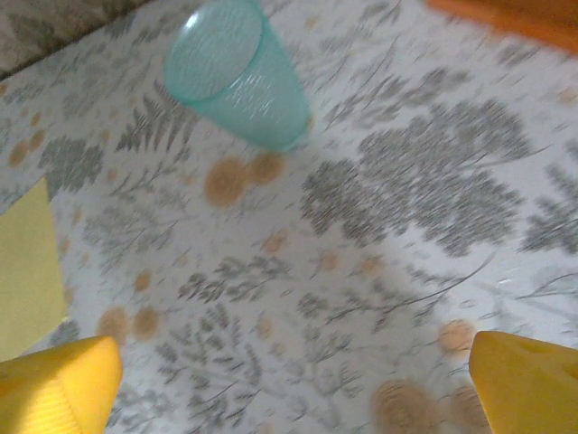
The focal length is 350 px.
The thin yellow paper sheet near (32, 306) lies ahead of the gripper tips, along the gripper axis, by 0.238 meters.
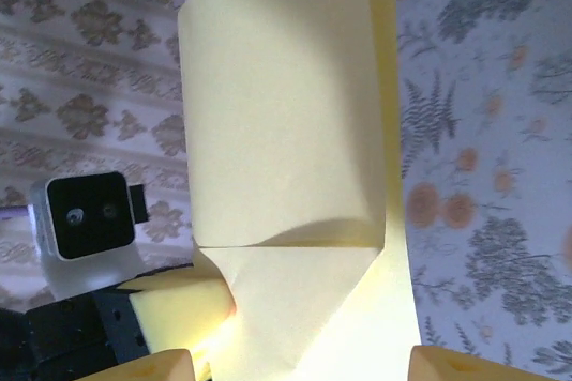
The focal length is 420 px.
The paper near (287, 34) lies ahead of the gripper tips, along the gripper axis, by 0.073 meters.
